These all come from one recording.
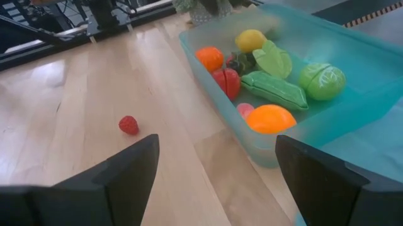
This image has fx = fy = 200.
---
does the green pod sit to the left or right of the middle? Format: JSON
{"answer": "right"}

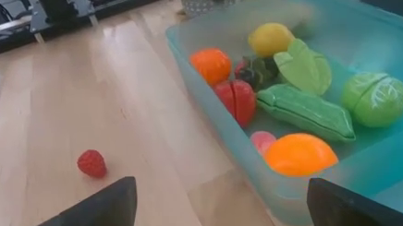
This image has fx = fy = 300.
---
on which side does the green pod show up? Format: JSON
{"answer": "right"}

